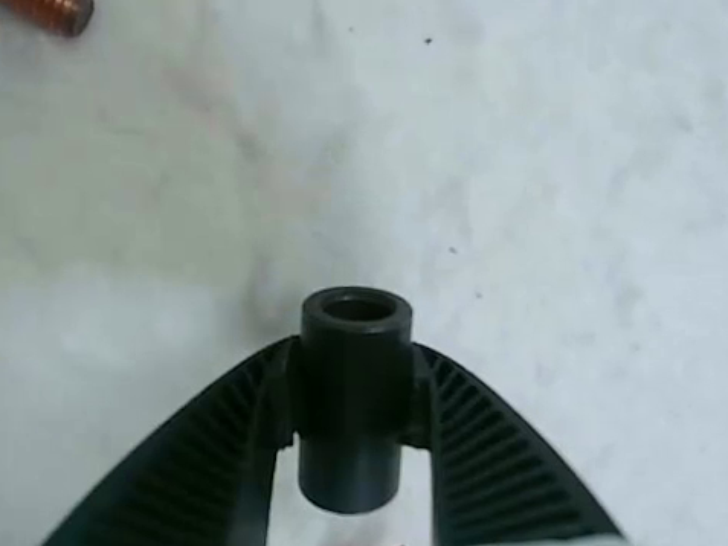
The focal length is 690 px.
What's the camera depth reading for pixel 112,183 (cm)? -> 13.3
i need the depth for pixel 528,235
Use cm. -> 13.8
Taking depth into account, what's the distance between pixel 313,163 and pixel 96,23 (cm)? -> 4.6
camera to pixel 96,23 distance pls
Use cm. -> 12.5
